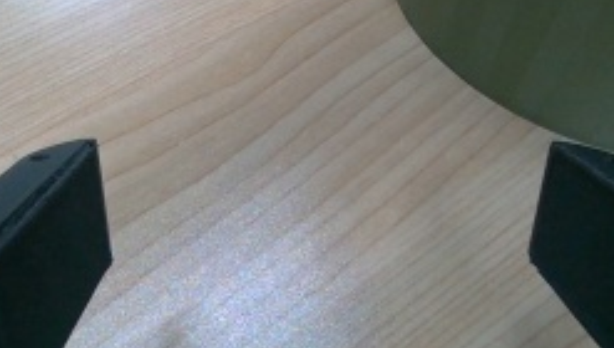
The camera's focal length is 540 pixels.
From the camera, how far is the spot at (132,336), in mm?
124 mm
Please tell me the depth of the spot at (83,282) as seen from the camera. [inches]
3.6 in
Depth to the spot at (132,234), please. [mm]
139 mm
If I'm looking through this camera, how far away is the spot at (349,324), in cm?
12.8 cm
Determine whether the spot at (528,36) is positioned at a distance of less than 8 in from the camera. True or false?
True
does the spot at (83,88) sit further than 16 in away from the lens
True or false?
False
